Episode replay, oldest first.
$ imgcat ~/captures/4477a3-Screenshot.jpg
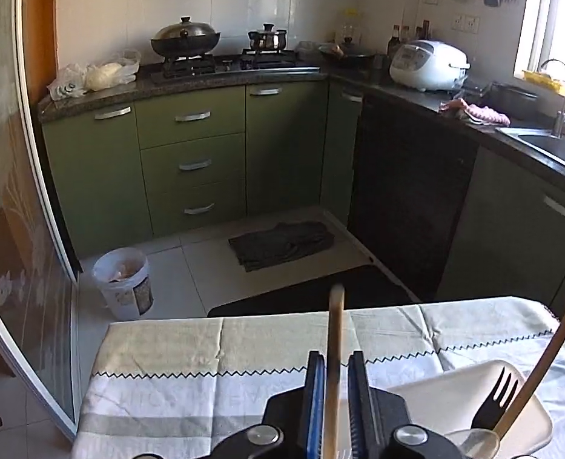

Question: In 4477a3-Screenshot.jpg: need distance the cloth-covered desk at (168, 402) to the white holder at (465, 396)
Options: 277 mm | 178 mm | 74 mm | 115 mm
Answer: 277 mm

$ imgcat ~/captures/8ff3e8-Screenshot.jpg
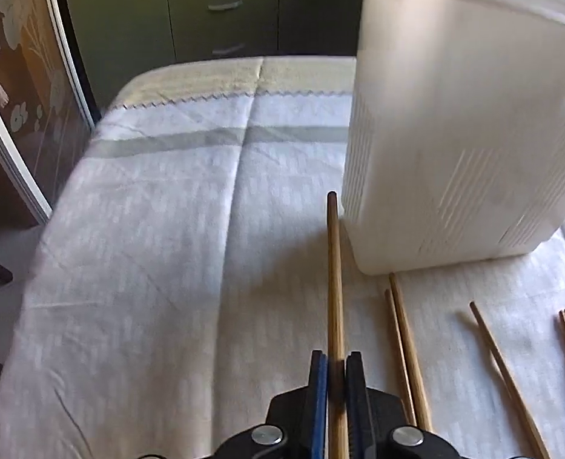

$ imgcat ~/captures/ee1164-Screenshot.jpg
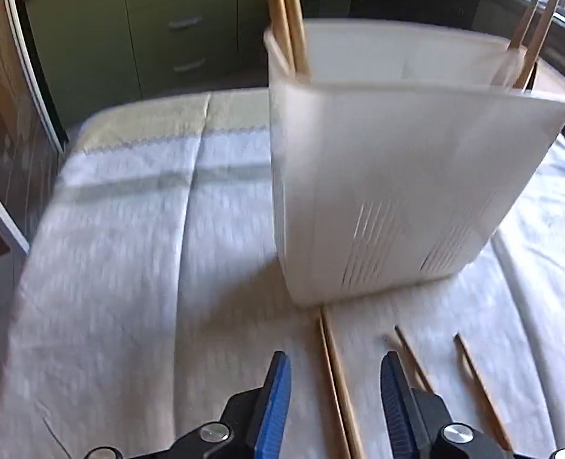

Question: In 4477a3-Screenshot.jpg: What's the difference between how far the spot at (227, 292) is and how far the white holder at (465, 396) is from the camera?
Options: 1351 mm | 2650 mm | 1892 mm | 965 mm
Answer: 1351 mm

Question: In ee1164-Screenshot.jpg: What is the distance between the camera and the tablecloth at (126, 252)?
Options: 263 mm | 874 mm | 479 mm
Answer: 263 mm

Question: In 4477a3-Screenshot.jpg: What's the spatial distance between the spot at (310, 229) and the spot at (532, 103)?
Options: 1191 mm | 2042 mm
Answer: 1191 mm

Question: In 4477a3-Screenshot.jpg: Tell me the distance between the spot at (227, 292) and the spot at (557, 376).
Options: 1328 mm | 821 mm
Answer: 1328 mm

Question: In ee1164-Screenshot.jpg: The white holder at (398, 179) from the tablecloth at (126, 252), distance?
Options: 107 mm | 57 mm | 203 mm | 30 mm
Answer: 203 mm

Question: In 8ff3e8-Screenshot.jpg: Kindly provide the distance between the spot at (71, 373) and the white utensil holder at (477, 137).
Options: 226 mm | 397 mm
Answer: 226 mm

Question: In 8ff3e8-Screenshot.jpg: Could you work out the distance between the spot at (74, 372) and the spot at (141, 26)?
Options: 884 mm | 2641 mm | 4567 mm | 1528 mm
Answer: 1528 mm

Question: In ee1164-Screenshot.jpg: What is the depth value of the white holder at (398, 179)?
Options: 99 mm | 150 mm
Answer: 150 mm

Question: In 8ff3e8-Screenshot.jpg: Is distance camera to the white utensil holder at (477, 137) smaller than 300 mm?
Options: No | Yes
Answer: Yes

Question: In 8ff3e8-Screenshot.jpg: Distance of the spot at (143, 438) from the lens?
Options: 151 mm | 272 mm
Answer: 151 mm

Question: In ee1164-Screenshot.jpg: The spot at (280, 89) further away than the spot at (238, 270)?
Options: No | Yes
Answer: No

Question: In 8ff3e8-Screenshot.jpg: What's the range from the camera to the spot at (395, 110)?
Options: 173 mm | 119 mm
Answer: 119 mm

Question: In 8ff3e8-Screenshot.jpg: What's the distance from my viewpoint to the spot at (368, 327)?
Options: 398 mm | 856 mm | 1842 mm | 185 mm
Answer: 185 mm

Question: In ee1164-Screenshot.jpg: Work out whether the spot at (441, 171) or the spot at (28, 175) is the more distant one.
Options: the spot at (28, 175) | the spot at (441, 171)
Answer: the spot at (28, 175)

